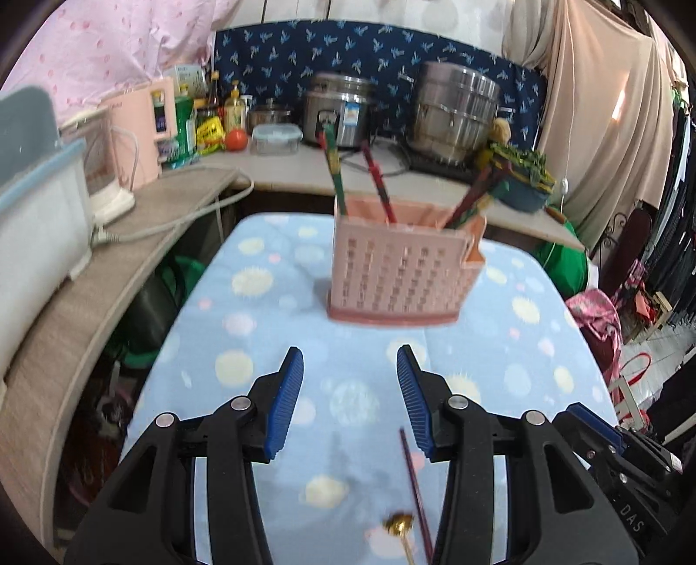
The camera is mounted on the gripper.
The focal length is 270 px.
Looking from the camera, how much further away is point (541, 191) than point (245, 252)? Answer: 18.3 centimetres
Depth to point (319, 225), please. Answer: 51.0 centimetres
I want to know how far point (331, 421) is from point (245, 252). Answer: 30.6 centimetres
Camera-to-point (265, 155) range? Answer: 69.7 centimetres
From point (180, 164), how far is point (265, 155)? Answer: 25.4 centimetres
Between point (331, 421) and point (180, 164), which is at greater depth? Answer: Point (180, 164)
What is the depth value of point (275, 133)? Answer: 67.6 centimetres
